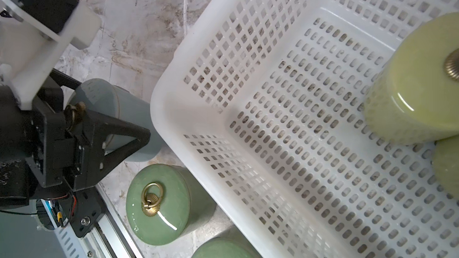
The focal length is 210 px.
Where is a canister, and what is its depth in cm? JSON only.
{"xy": [171, 204], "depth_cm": 20.9}
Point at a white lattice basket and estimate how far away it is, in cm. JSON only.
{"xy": [331, 196], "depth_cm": 24.5}
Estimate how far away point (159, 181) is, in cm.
21.7
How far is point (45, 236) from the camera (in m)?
0.39
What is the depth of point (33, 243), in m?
0.40
